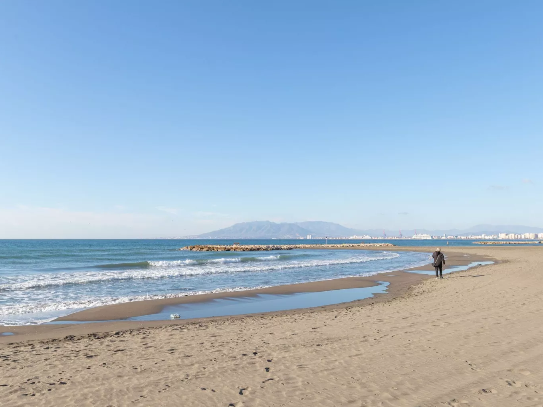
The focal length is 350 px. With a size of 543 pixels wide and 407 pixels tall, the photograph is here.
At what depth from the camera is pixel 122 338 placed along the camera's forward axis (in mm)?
7899

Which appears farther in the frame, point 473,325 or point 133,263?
point 133,263

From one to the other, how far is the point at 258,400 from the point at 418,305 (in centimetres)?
840

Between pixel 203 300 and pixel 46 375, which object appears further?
pixel 203 300

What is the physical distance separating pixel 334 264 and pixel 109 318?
2459cm

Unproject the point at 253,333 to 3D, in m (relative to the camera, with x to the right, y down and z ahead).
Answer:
(-0.42, 2.99, 8.01)

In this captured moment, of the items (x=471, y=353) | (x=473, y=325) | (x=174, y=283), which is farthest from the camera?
(x=174, y=283)

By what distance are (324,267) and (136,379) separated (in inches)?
985

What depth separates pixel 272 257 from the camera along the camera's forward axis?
44617 millimetres

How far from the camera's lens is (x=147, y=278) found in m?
21.5

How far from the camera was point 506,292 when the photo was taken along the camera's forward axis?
1294 cm

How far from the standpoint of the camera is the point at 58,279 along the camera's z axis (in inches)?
804

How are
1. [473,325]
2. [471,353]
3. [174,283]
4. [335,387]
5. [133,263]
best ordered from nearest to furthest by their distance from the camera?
[335,387]
[471,353]
[473,325]
[174,283]
[133,263]

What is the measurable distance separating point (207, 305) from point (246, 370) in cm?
779

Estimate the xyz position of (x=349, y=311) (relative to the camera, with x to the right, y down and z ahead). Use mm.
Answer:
(2333, 3275, 10613)

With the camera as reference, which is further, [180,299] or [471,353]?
[180,299]

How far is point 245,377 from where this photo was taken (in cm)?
521

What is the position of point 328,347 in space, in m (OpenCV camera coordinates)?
(1.07, 2.74, 6.66)

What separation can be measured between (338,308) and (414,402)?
7182 millimetres

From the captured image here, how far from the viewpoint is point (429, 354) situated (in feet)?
20.0

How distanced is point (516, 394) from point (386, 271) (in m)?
22.1

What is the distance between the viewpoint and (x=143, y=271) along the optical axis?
86.8 feet

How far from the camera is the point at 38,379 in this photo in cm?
525
